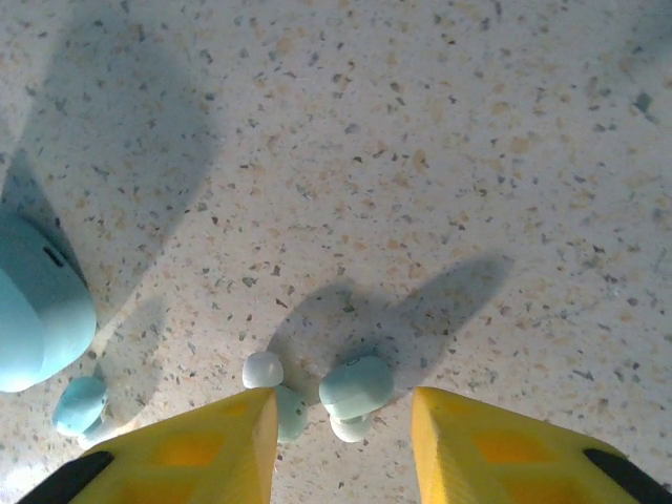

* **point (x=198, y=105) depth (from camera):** 11.8 centimeters
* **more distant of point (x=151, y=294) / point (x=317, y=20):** point (x=151, y=294)
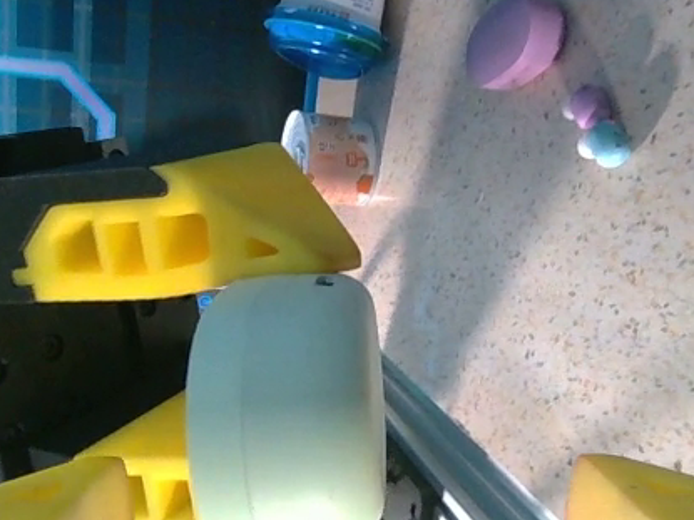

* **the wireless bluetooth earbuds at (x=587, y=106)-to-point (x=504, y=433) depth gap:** 7.3 centimeters
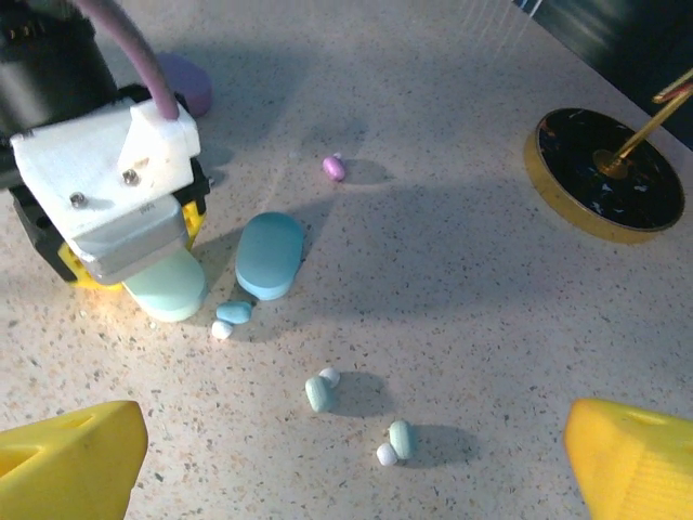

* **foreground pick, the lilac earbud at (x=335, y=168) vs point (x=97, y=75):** point (x=97, y=75)
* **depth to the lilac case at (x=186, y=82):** 33.3 centimeters
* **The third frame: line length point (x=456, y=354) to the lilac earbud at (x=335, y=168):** 16.9 centimeters
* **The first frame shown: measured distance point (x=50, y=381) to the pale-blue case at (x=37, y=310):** 5.3 centimeters
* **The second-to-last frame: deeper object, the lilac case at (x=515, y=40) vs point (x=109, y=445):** the lilac case at (x=515, y=40)
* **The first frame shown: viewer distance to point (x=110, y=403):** 15.0 centimeters
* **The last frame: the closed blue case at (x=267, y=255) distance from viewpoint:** 27.0 centimeters
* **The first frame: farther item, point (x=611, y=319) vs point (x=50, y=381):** point (x=50, y=381)
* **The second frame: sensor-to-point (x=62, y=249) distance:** 12.9 centimeters
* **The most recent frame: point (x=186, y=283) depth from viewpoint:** 25.3 centimeters
